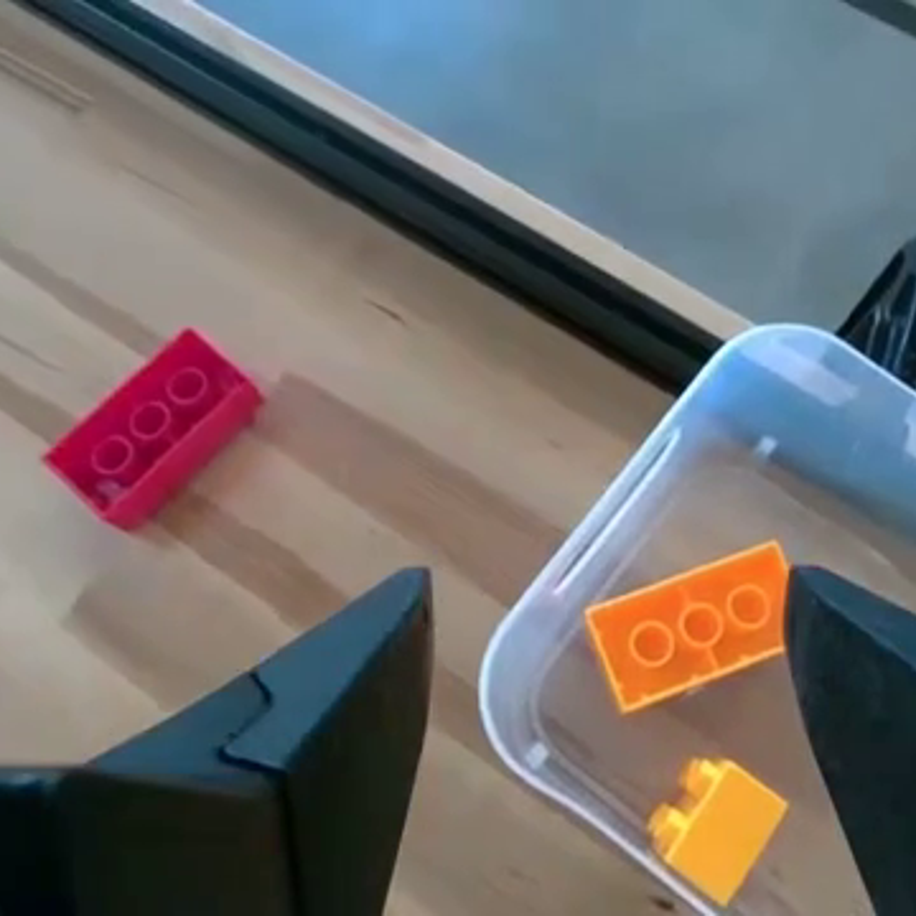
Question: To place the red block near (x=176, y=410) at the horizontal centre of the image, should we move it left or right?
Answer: Right

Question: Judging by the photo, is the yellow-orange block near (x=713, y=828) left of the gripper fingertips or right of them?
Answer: Right

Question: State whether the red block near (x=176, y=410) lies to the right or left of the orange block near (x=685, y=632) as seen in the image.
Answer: Left

